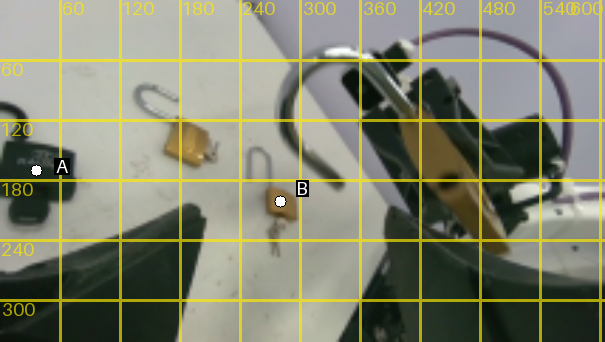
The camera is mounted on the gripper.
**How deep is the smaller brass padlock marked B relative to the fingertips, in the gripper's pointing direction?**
~198mm

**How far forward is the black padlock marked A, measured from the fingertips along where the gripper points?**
~90mm

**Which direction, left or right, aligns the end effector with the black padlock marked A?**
left

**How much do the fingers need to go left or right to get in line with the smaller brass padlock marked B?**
left by 29mm

